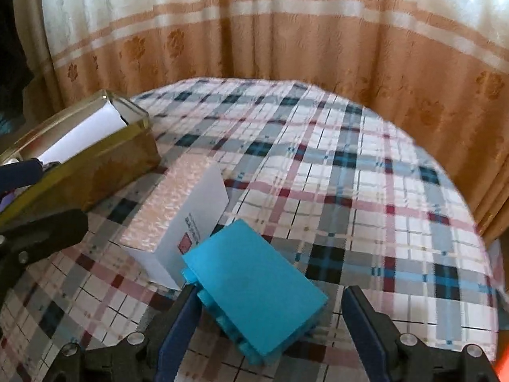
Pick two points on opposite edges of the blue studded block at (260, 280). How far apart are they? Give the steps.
Real size ≈ 4.3 cm
Edge pixels: (215, 319), (286, 259)
Size in pixels = √((286 - 215)² + (319 - 259)²) = 93 px
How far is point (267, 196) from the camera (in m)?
0.184
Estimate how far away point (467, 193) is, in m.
0.505
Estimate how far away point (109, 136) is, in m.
0.159
